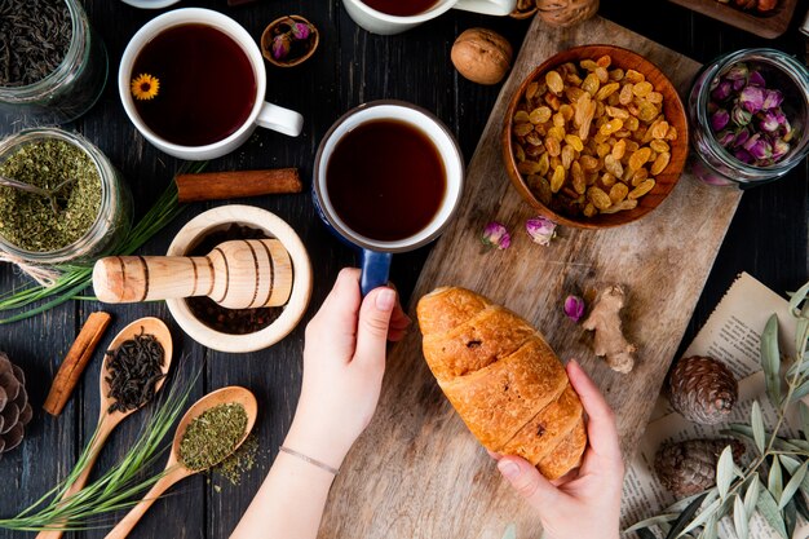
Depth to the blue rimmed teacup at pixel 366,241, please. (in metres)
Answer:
approximately 0.650 metres
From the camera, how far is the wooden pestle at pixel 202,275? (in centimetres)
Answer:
approximately 64.2 centimetres
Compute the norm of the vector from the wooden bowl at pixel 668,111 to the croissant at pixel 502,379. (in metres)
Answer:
approximately 0.196 metres
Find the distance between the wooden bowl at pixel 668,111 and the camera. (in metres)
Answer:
approximately 0.674 metres
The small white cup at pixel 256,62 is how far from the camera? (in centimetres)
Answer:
approximately 66.4 centimetres
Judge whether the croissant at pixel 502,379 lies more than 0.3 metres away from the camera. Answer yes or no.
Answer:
yes
